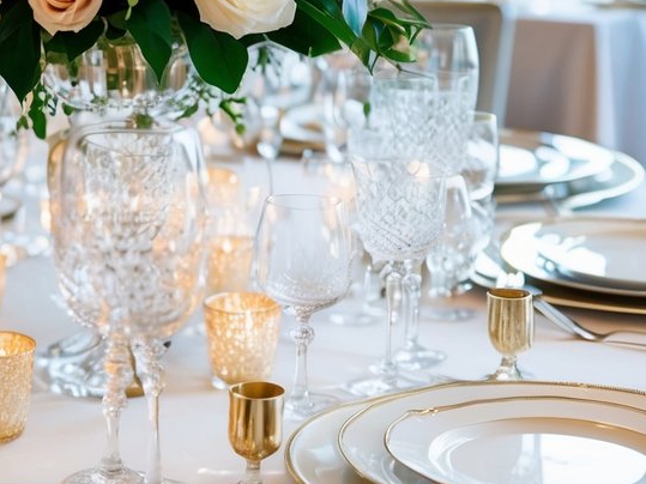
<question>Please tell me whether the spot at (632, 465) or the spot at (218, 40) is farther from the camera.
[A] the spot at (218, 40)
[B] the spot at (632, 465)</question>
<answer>A</answer>
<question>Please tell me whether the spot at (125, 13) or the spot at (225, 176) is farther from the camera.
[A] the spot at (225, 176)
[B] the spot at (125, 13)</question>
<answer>A</answer>
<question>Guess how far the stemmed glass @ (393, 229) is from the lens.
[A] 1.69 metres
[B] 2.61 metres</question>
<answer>A</answer>
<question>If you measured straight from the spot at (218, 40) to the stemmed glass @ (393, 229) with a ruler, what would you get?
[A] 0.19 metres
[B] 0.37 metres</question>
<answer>A</answer>
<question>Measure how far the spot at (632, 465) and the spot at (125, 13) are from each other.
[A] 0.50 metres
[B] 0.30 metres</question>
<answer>A</answer>
